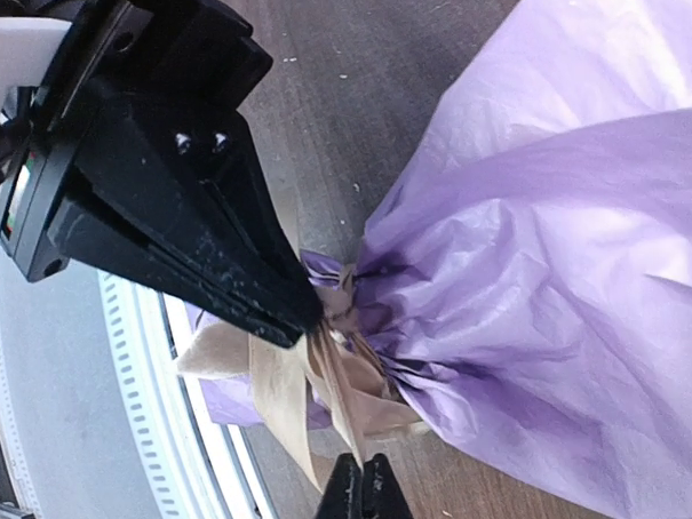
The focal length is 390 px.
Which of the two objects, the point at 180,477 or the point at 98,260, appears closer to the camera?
the point at 98,260

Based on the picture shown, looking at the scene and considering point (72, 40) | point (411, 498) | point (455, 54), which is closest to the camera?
point (72, 40)

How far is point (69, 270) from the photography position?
0.35 metres

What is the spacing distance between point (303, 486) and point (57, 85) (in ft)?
0.84

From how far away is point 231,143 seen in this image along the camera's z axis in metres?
0.11

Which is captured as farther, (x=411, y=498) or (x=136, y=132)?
(x=411, y=498)

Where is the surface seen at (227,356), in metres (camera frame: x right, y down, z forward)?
(-0.049, 0.040, 0.152)

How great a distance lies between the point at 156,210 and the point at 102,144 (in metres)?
0.02

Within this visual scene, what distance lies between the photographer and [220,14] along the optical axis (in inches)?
3.73

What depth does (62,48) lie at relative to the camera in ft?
0.23

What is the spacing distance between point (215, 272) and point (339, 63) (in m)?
0.22

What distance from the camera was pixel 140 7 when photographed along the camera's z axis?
0.239 feet

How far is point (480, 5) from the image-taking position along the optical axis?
0.22 m

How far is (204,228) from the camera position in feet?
0.28

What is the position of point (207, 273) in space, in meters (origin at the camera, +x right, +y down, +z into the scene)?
(-0.035, 0.004, 0.094)

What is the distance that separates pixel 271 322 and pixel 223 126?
0.204ft

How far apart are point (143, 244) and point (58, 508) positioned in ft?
1.75

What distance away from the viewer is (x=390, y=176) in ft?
0.76

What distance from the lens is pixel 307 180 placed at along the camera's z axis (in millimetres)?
252

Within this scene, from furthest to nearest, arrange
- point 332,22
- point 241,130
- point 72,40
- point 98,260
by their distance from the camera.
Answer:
point 332,22 → point 241,130 → point 98,260 → point 72,40

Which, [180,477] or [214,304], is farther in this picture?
[180,477]

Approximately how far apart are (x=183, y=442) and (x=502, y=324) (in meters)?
0.27

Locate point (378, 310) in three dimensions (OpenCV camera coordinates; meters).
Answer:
(0.012, 0.019, 0.144)
